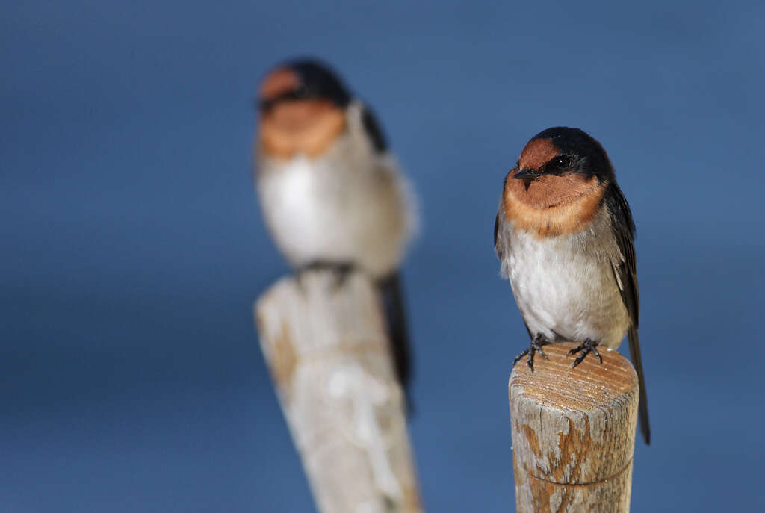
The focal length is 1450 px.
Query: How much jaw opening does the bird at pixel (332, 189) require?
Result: Approximately 0.045 m.
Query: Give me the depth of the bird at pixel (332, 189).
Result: Approximately 0.463 m.
